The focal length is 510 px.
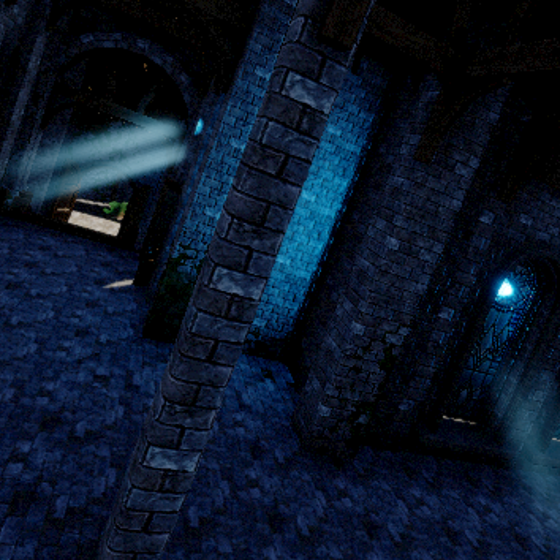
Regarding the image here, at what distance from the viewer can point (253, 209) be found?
4.06 meters

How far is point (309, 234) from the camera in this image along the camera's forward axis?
451 inches

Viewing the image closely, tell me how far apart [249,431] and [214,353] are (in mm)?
5053

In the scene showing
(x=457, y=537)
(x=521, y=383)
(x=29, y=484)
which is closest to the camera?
(x=29, y=484)

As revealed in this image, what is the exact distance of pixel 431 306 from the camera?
920 centimetres

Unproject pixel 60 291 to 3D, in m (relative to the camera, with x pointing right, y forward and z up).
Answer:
(-4.66, 11.94, -0.18)

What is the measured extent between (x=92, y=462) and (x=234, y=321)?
3.99 m

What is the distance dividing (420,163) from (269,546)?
5.79 m

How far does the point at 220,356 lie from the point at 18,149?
52.2ft

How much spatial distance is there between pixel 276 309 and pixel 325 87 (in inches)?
326

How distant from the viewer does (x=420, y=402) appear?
32.0 ft

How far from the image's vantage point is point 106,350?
33.4 ft

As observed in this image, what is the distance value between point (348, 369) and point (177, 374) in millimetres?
4746

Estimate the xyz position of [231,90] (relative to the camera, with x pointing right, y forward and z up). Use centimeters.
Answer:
(-90, 987, 373)

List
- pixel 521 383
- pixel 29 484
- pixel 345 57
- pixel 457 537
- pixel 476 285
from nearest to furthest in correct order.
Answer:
pixel 345 57
pixel 29 484
pixel 457 537
pixel 476 285
pixel 521 383

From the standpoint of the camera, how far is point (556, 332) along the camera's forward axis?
10.1 meters

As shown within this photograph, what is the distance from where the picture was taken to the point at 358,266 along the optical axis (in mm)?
8913

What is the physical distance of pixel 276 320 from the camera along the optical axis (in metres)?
11.9

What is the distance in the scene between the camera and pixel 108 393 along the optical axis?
347 inches

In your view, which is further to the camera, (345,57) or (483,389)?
(483,389)

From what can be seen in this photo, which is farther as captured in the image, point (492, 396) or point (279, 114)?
point (492, 396)

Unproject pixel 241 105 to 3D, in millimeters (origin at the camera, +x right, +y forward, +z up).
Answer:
(-721, 9972, 3492)

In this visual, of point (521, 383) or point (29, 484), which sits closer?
point (29, 484)
